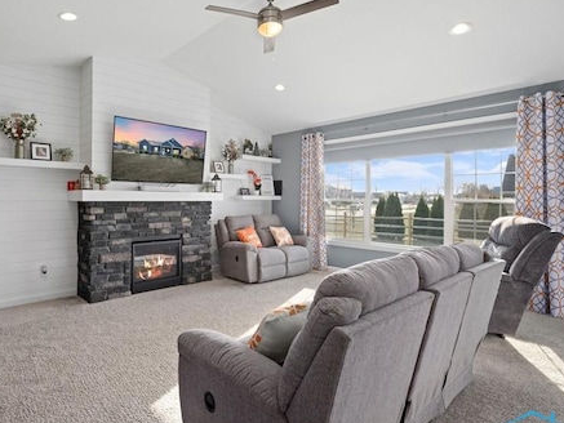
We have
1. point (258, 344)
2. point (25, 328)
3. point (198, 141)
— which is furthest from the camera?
point (198, 141)

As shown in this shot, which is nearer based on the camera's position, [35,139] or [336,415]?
[336,415]

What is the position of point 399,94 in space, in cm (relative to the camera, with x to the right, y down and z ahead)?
(148, -152, 498)

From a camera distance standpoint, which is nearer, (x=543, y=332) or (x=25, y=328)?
(x=25, y=328)

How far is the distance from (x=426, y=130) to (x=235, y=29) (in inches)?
121

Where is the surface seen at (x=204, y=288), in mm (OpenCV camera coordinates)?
(-1074, 1043, 4980)

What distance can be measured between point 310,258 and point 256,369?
15.7ft

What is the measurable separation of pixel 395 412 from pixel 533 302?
351 cm

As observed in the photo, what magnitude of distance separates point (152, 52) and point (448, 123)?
389 cm

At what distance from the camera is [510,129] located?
4.93 metres

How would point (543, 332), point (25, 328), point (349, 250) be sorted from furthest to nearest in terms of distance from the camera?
point (349, 250) > point (543, 332) > point (25, 328)

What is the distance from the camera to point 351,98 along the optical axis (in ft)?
17.1

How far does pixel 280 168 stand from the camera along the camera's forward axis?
7019 millimetres

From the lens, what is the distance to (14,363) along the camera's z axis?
2.60 meters

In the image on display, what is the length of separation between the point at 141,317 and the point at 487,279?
3.05m

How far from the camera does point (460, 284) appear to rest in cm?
194

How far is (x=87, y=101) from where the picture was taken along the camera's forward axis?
4.14 metres

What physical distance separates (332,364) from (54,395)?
2.04m

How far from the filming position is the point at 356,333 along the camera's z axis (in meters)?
1.24

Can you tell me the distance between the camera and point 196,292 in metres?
4.77

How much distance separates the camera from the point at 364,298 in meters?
1.38

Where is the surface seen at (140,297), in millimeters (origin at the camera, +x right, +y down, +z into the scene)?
(-1764, 1060, 4408)

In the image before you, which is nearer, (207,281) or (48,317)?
(48,317)
